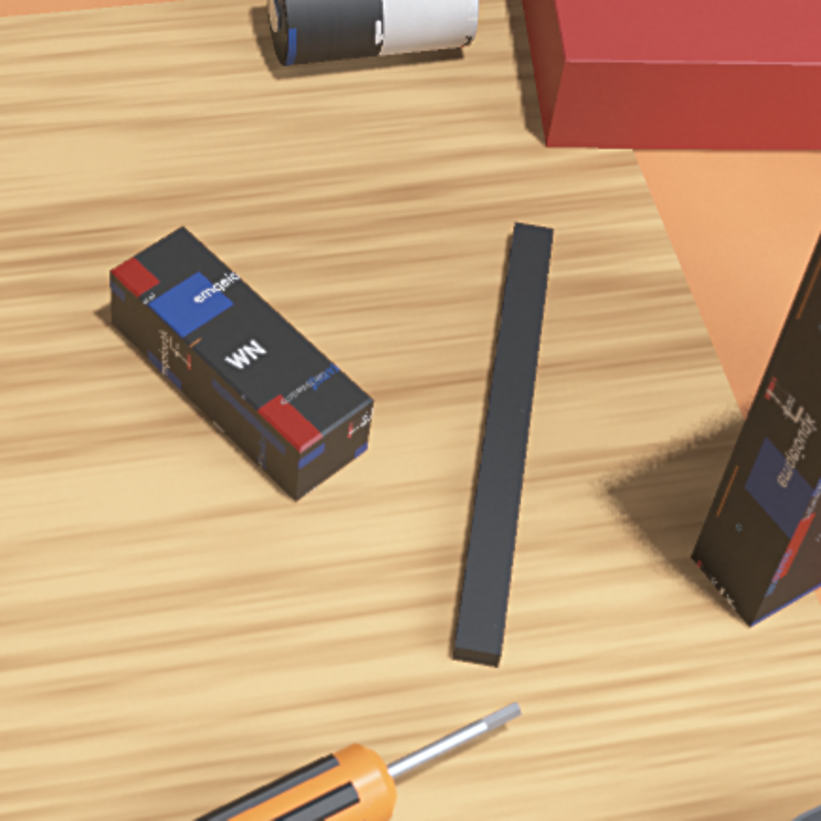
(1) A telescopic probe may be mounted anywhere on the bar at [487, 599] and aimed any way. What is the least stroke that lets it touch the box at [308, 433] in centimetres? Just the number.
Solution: 3.1
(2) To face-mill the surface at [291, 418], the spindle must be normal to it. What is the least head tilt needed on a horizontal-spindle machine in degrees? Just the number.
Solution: 90
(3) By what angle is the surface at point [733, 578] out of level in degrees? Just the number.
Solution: 90
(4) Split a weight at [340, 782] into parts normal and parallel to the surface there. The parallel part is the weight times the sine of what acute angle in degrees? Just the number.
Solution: 8
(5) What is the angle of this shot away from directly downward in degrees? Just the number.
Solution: 36
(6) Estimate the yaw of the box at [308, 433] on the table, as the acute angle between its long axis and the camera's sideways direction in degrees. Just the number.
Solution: 46
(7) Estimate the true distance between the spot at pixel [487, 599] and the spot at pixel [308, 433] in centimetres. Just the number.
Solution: 6.2
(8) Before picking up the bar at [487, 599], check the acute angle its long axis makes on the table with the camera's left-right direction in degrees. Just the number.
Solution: 82
